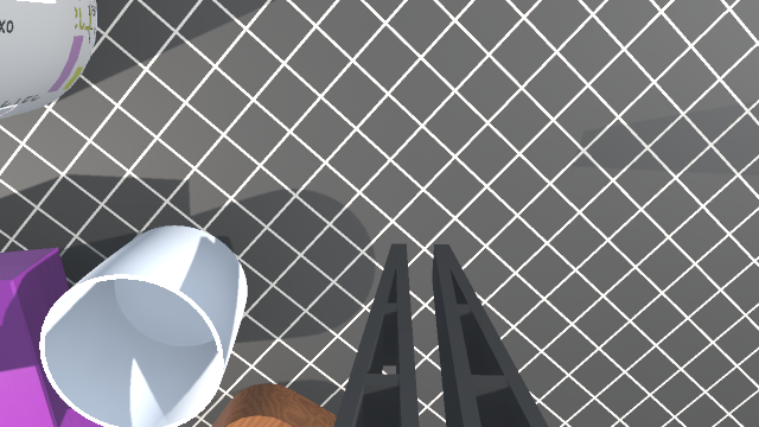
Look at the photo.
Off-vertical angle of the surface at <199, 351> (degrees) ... 4
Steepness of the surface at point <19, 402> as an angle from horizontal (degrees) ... 0
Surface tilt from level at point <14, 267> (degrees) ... 90
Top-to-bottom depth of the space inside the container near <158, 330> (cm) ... 5
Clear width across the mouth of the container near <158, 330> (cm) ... 5
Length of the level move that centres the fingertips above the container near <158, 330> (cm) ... 9
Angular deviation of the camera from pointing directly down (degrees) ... 18
